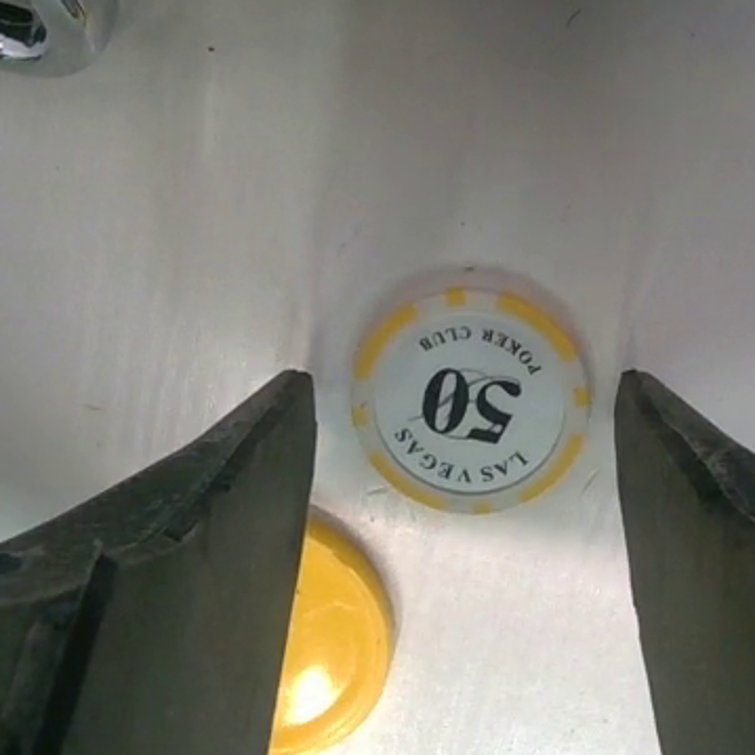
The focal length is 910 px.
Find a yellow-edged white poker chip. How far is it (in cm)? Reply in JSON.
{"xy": [470, 394], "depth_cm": 15.3}
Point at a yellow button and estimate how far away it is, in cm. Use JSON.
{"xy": [339, 631], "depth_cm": 16.0}
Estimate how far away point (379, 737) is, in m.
0.171
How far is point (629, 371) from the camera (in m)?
0.150
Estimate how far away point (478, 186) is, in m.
0.145
